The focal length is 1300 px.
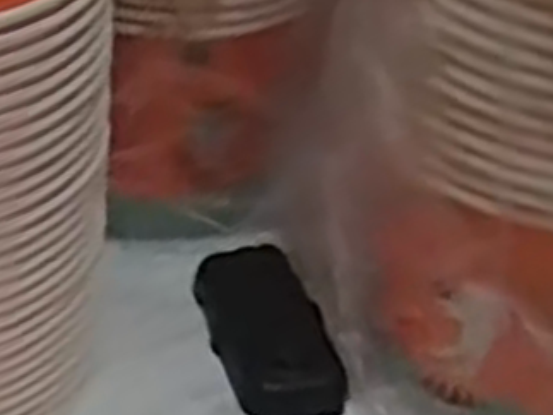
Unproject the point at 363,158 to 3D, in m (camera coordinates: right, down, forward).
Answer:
(0.036, -0.020, 0.556)

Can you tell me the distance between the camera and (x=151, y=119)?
2.071 feet

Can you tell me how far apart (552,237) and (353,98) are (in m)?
0.103

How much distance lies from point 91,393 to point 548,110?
9.14 inches

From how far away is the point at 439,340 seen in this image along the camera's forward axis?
1.874 ft

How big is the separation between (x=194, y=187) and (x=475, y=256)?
187 mm

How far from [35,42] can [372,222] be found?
0.174 metres

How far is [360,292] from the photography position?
58.7cm

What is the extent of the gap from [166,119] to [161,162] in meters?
0.024

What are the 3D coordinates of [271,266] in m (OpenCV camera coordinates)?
(-0.003, 0.029, 0.648)

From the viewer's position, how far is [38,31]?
0.464 meters

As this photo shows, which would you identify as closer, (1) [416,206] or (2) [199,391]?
(1) [416,206]

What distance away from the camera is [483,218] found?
0.511 meters

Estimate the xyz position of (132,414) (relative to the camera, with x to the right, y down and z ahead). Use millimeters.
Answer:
(-65, 93, 580)

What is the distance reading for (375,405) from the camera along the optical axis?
1.954ft

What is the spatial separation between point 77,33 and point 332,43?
0.389ft

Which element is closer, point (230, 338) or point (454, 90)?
point (454, 90)

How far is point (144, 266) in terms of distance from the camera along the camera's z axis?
66.3 centimetres

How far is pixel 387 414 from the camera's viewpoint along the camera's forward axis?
59.3 cm

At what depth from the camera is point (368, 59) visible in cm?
53.2
